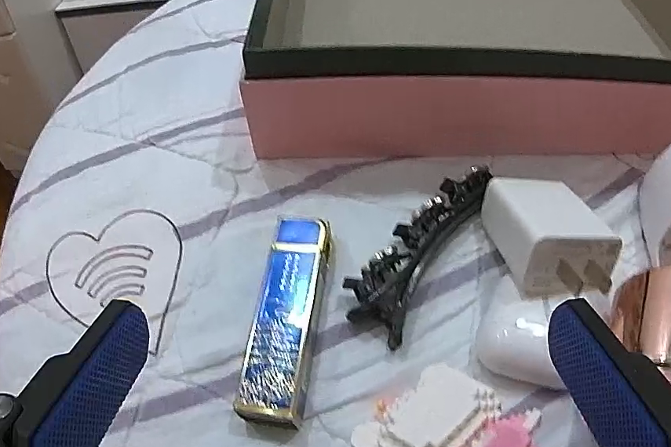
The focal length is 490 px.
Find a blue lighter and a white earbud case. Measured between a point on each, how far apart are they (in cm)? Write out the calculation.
Blue lighter: pixel (286, 323), depth ≈ 15.8 cm
White earbud case: pixel (513, 347), depth ≈ 15.0 cm
Gap across the image ≈ 7.8 cm
Depth gap = 15.8 - 15.0 = 0.8 cm
Distance = sqrt(gap across the image^2 + depth gap^2) = sqrt(7.8^2 + 0.8^2) = 7.8 cm
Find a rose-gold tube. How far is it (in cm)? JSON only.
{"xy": [670, 315], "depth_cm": 12.9}
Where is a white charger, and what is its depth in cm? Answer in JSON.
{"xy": [552, 237], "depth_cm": 15.2}
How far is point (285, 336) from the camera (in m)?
0.155
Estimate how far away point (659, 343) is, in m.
0.124
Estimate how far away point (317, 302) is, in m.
0.168
